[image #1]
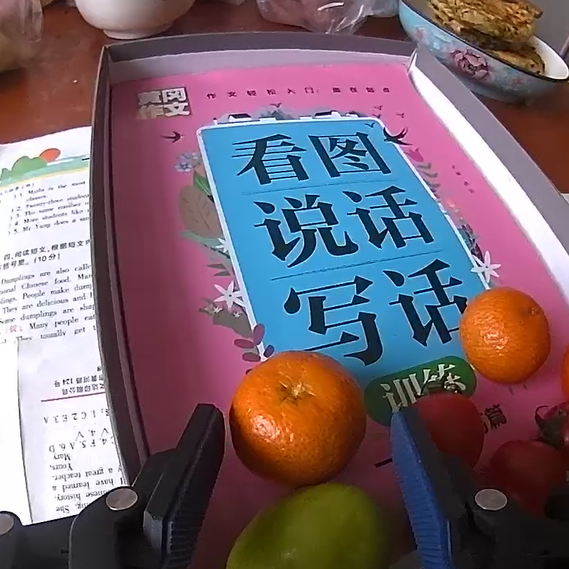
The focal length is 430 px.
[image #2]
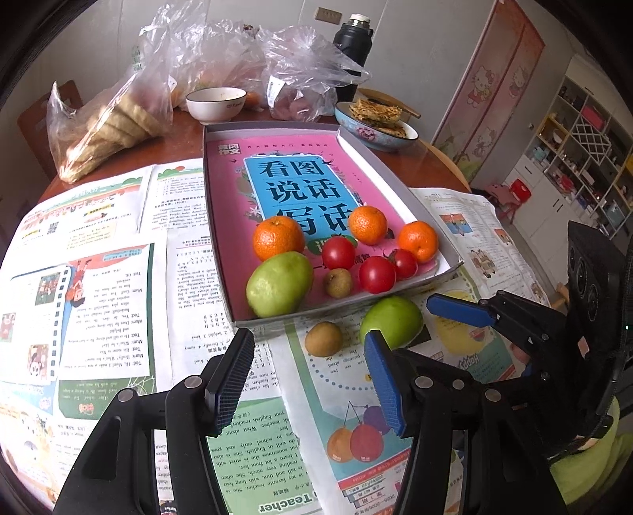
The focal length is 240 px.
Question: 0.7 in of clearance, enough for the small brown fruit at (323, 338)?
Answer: No

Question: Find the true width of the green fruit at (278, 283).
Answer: Maybe 1.8 in.

